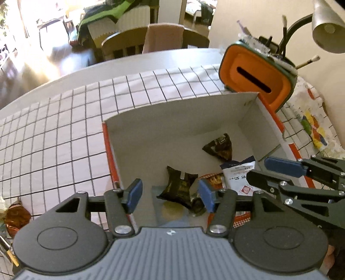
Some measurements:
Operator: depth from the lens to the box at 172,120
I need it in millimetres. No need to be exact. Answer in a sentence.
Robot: The box at 172,120 lies at roughly 258 millimetres from the camera.
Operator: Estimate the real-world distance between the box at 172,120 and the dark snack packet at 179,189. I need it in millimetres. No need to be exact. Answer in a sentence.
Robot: The direct distance between the box at 172,120 and the dark snack packet at 179,189 works out to 109 millimetres.
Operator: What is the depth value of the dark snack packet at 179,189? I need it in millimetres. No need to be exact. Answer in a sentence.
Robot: Looking through the camera, the dark snack packet at 179,189 is about 233 millimetres away.
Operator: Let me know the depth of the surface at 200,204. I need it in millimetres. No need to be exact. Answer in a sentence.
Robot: The surface at 200,204 sits 252 millimetres from the camera.
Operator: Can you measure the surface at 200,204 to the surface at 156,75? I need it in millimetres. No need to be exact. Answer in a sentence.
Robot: The distance separating the surface at 200,204 and the surface at 156,75 is roughly 338 millimetres.
